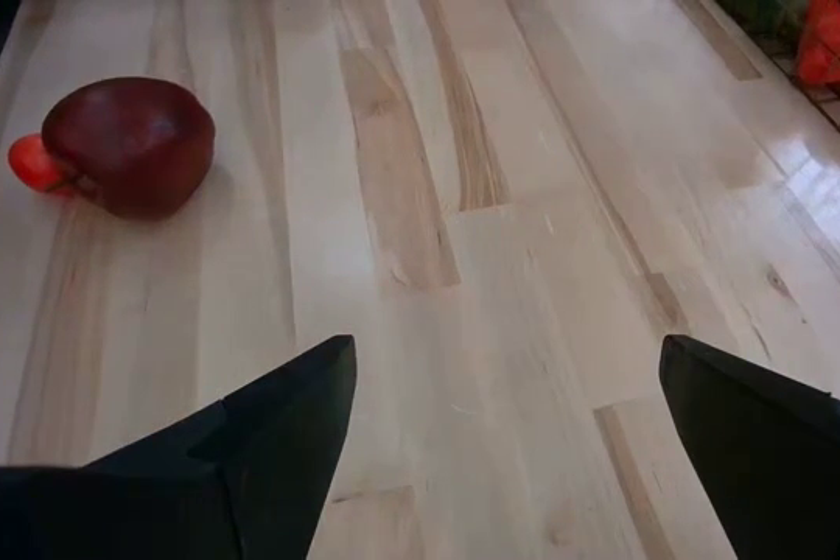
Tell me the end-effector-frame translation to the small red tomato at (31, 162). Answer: 24.7 cm left, 1.9 cm up, 17.5 cm forward
